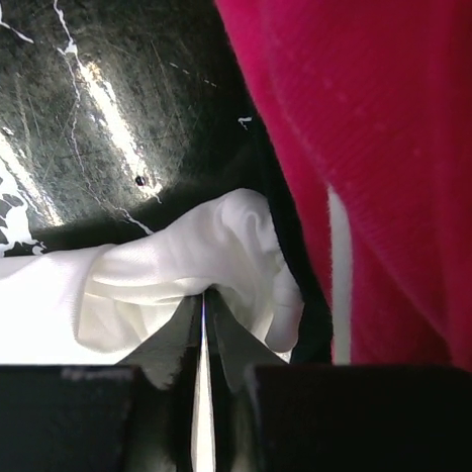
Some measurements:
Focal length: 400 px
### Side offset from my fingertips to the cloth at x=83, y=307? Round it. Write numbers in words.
Four centimetres left

